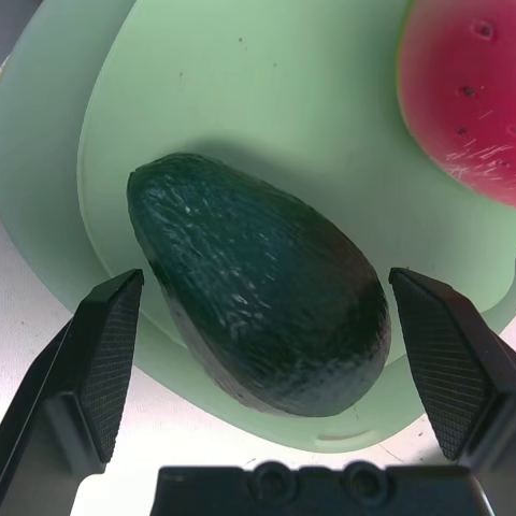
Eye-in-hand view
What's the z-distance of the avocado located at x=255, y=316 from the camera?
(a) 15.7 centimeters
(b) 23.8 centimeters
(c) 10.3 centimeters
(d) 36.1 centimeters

c

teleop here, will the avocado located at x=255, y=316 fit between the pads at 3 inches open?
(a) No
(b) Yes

b

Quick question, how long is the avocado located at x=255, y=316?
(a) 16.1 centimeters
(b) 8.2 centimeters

b

